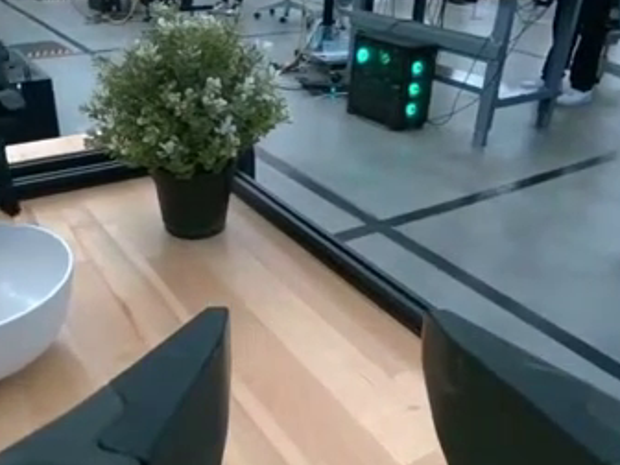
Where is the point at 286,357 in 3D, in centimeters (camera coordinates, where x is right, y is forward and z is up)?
(-1.9, 46.1, -9.6)

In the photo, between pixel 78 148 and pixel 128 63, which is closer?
pixel 128 63

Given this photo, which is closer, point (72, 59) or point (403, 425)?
point (403, 425)

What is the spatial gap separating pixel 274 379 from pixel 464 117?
3.607 metres

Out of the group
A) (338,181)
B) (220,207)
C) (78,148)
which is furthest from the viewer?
(338,181)

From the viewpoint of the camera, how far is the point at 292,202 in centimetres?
264.9

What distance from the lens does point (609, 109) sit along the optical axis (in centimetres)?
414.8

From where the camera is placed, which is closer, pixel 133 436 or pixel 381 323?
pixel 133 436

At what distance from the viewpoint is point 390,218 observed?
8.388 feet

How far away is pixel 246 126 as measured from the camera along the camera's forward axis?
1.777 ft

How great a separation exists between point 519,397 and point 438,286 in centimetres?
209.5

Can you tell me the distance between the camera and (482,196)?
111.13 inches

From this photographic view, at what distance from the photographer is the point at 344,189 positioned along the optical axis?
2798 millimetres

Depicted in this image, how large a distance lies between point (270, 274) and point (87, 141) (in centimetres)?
21.1

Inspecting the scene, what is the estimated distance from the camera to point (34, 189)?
677 mm

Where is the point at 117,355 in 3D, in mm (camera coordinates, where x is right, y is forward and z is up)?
(-149, 447, -95)

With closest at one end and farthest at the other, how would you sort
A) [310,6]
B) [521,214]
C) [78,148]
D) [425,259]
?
[78,148] < [425,259] < [521,214] < [310,6]

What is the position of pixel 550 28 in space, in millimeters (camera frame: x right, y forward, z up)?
(1448, 3769, 1235)

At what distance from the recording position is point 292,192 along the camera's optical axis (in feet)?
9.016

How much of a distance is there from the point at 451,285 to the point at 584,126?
86.67 inches

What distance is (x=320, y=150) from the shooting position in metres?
3.243

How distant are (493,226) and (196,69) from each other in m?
2.216

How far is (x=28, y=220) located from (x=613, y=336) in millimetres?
1855
